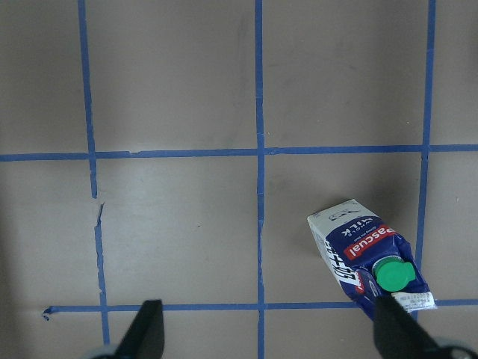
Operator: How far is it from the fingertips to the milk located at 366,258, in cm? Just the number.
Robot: 20.8
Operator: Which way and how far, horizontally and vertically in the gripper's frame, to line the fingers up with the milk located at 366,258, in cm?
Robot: right: 11.0, down: 3.5
